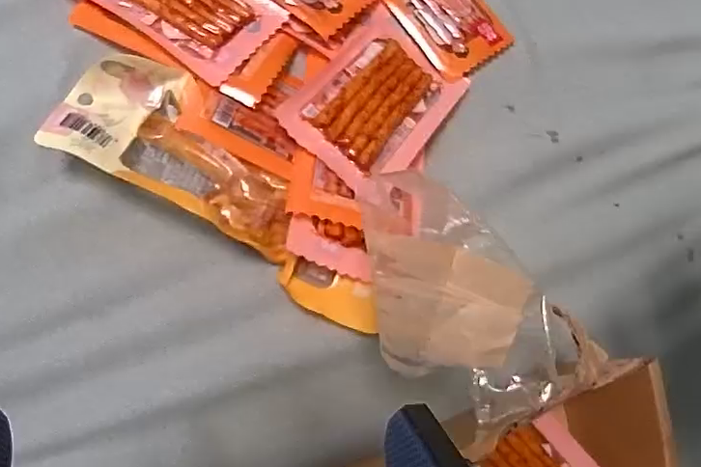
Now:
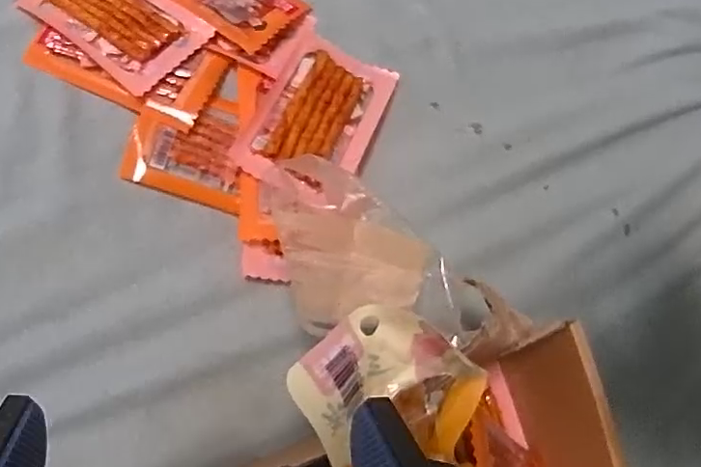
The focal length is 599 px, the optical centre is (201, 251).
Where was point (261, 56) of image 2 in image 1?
[334, 41]
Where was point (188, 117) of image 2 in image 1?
[250, 99]
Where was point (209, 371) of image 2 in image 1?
[261, 383]
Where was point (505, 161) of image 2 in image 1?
[578, 173]
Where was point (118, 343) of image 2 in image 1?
[163, 347]
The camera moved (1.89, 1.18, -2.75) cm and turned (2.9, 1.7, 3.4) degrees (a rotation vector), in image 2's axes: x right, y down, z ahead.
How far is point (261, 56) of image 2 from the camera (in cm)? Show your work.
In image 1: (334, 41)
Lens distortion: too large to triangulate
Estimated depth ≈ 32.5 cm
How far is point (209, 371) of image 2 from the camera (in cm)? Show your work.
In image 1: (261, 383)
Lens distortion: small
With the camera's turn undone = (261, 383) rotated by (-2.9, -1.7, -3.4) degrees = (252, 411)
Shift in x = 252 - 209 = 43 px
Pixels from centre = 252 - 201 = 51 px
Depth = (focal length * move right - pixels from centre * move ahead) / shift = (599 * 1.89 - 51 * (-2.75)) / 43 = (1132.11 - (-140.25)) / 43 = 1272.36 / 43 = 29.6 cm
